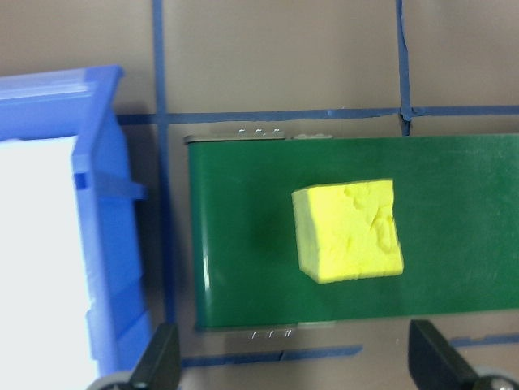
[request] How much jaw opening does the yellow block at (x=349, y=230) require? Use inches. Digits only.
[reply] 2.9
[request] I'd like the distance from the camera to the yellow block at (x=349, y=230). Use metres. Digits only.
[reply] 0.255
